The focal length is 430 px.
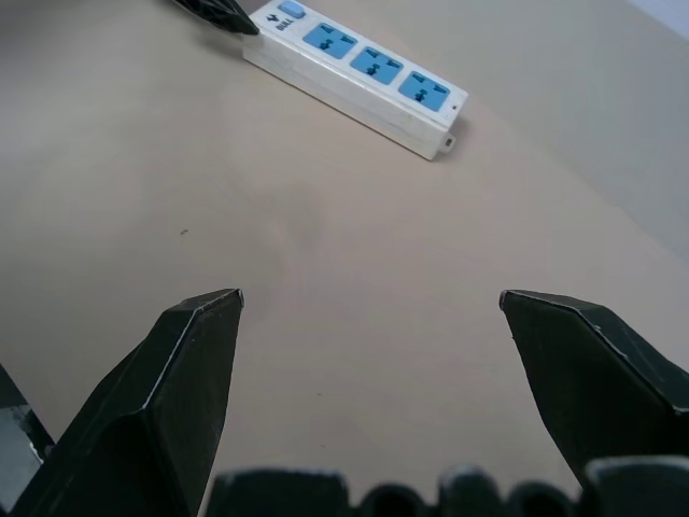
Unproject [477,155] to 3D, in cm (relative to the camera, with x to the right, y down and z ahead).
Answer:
(11.4, -8.4, 34.8)

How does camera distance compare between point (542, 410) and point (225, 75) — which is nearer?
point (542, 410)

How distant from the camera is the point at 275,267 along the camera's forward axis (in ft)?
0.806

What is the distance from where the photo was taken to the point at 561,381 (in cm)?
7.9

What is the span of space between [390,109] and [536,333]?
0.260 metres

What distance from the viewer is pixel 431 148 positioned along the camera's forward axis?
32.4 cm

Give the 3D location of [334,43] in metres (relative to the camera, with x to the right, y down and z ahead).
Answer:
(-0.004, -0.165, 0.325)

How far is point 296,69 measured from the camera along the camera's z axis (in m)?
0.320

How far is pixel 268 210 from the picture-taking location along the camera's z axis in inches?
10.42

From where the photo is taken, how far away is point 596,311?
0.074 meters

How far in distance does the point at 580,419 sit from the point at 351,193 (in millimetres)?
230

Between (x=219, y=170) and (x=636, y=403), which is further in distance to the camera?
(x=219, y=170)

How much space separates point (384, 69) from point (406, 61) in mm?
26

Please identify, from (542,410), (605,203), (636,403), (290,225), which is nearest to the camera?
(636,403)

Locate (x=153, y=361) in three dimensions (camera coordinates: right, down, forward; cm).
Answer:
(-2.8, 1.6, 6.4)

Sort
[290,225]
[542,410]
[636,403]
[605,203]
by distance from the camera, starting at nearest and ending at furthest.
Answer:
[636,403] < [542,410] < [290,225] < [605,203]

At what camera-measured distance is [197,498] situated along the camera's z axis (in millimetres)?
69

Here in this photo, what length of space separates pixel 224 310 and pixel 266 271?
15.4 cm

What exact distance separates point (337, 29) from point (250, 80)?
0.082 metres

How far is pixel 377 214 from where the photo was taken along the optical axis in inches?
11.29

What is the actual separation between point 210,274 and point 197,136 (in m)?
0.103

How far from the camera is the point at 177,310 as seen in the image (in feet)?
0.250

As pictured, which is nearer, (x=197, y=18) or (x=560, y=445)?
(x=560, y=445)
